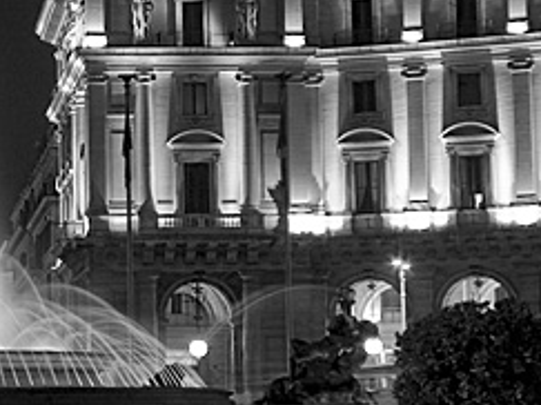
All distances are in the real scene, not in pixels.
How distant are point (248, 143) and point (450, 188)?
600cm

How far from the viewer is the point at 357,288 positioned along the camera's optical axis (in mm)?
74350

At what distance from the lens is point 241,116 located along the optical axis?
75485mm

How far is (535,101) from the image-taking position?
74.4 m

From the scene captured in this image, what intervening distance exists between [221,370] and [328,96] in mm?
8932

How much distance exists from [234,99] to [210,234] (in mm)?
4431

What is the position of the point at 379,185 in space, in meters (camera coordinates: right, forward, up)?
(3.15, 75.18, 0.50)

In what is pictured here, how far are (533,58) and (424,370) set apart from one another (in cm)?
5225

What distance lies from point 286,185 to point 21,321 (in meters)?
18.1

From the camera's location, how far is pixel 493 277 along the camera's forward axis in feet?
239

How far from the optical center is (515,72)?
74.9 meters

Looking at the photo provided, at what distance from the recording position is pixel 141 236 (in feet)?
241

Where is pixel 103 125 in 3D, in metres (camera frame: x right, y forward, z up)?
(-4.91, 74.84, 2.27)

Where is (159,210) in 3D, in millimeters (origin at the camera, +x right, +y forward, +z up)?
(-3252, 74403, -234)

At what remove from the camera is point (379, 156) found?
75408mm

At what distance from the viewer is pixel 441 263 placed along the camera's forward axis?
241 ft

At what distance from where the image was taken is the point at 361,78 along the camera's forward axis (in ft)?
250

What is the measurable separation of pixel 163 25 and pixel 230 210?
6068 mm
